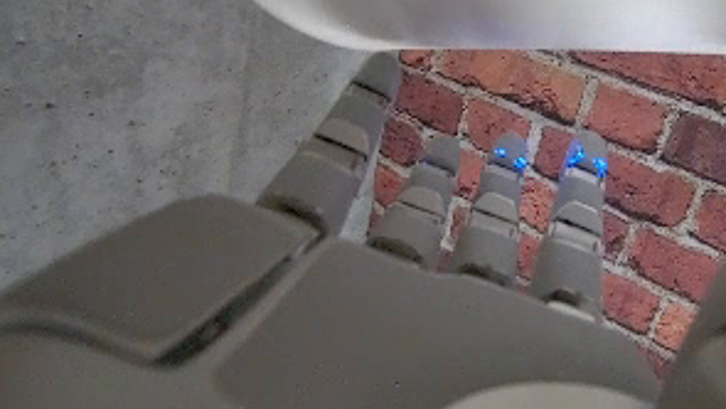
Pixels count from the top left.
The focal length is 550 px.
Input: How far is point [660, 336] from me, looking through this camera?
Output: The z-distance from the camera to point [660, 336] is 0.603 m.
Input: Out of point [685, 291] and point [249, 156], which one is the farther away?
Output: Between point [685, 291] and point [249, 156], the one lying at greater depth is point [249, 156].
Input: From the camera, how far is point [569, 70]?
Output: From the lens, point [569, 70] is about 0.589 m away.
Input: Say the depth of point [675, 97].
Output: The depth of point [675, 97] is 0.522 m.
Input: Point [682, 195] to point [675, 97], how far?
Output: The distance from point [682, 195] to point [675, 97] is 0.104 m.
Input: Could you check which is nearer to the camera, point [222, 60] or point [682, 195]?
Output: Between point [222, 60] and point [682, 195], the one closer to the camera is point [682, 195].
